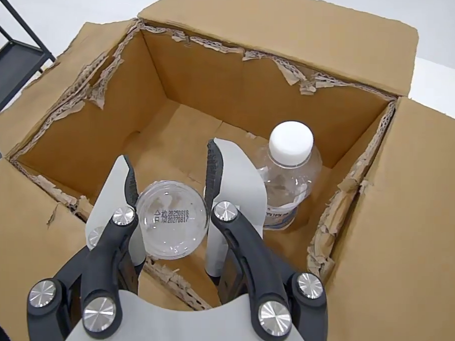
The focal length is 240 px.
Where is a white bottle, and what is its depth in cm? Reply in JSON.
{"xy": [288, 164], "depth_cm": 17.9}
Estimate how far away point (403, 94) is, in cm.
19.7
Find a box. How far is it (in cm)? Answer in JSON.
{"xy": [410, 226], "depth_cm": 15.7}
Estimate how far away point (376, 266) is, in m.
0.152
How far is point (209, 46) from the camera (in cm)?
28.4
